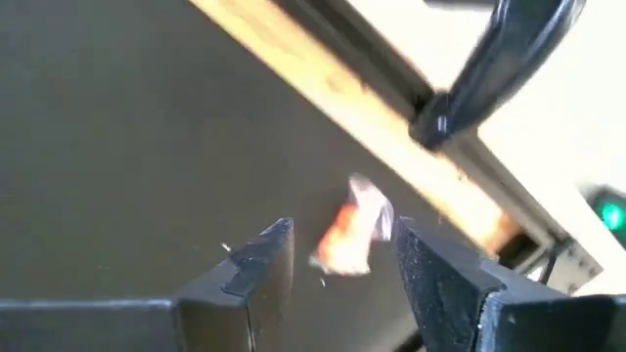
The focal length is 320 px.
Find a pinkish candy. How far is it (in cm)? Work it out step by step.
Location: (353, 235)
Edge pixels: (337, 274), (379, 189)
Span in pixels = √((379 − 337)² + (274 − 189)²) = 95 px
Actual span ≈ 5.8 cm
Distance from the camera = focal length × actual span / span in pixels = 320 × 5.8 / 95 = 19.5 cm
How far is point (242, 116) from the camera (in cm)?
15.0
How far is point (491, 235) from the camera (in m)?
0.222
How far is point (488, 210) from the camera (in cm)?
21.1
